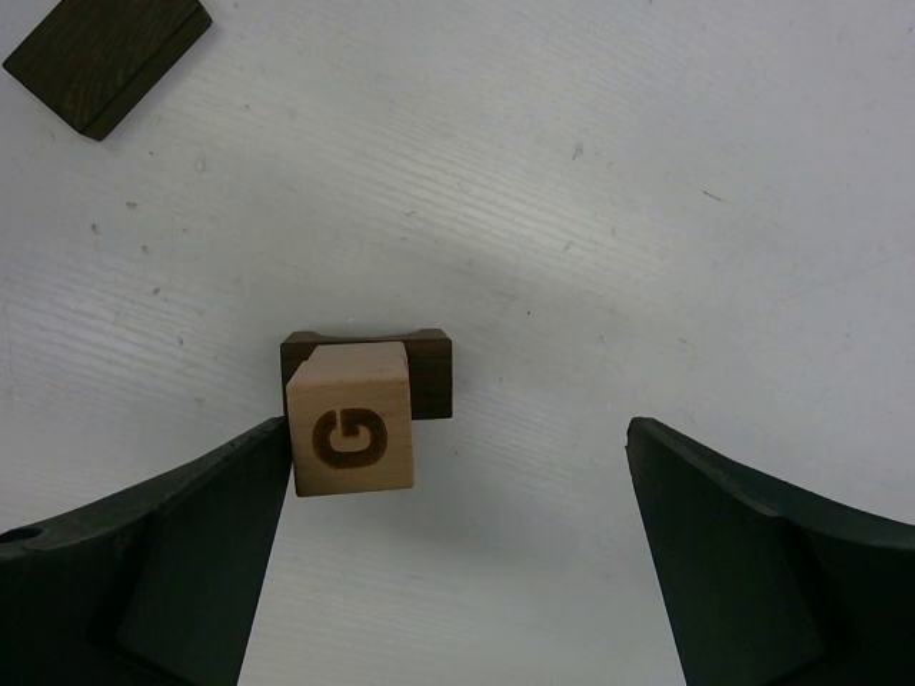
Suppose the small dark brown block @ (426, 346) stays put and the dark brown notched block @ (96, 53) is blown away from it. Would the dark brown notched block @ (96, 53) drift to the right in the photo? no
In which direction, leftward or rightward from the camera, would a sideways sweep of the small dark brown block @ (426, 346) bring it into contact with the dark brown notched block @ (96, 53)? leftward
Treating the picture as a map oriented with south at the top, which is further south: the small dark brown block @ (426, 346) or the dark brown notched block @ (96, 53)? the dark brown notched block
